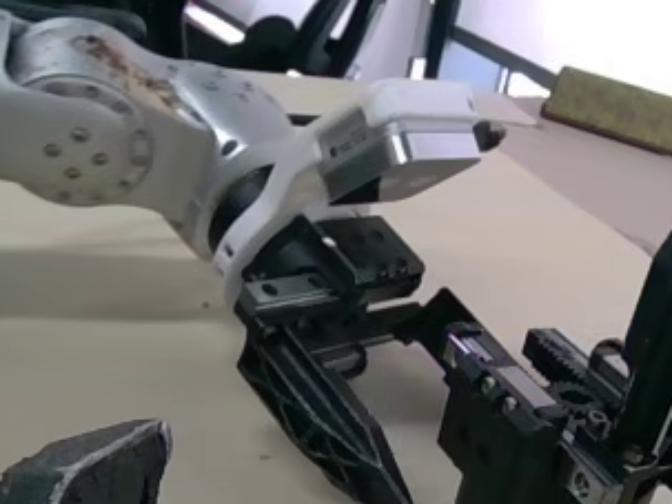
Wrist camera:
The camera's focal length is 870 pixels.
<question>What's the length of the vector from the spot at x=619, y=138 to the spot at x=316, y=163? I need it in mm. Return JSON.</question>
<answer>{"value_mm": 537}</answer>
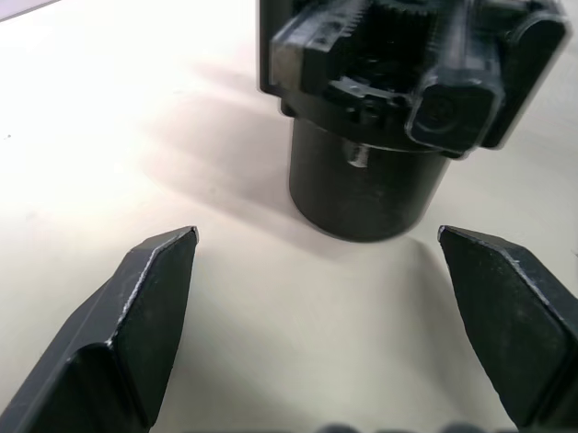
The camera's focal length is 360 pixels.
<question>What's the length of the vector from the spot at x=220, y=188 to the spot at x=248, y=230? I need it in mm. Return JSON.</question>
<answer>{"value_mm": 21}</answer>
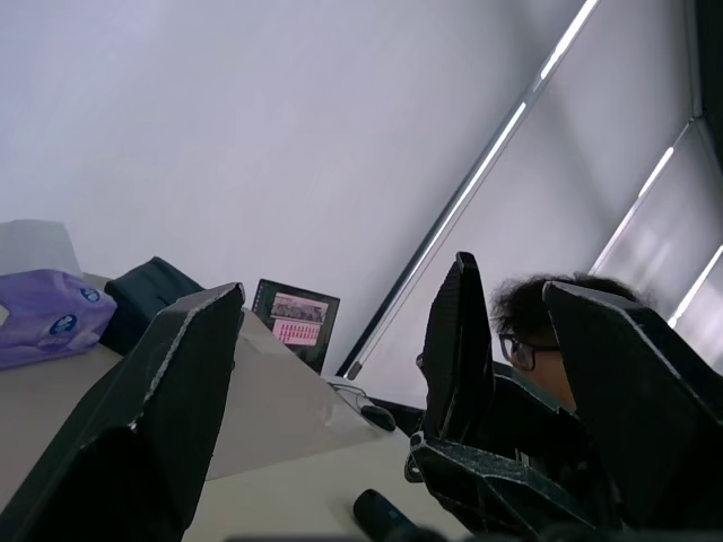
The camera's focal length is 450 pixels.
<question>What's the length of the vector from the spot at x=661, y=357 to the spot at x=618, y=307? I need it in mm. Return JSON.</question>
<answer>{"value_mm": 13}</answer>
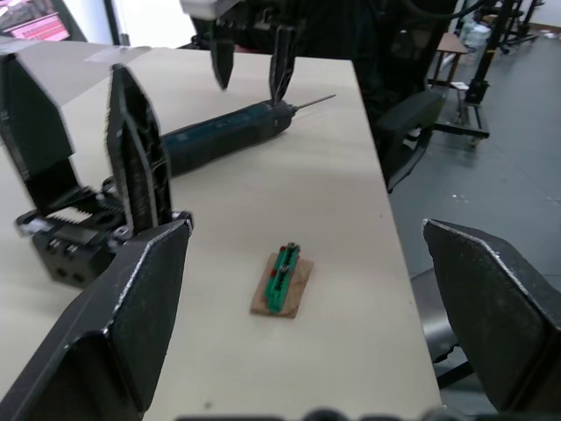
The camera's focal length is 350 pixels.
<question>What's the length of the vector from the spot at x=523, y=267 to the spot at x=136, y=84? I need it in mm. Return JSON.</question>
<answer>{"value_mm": 143}</answer>
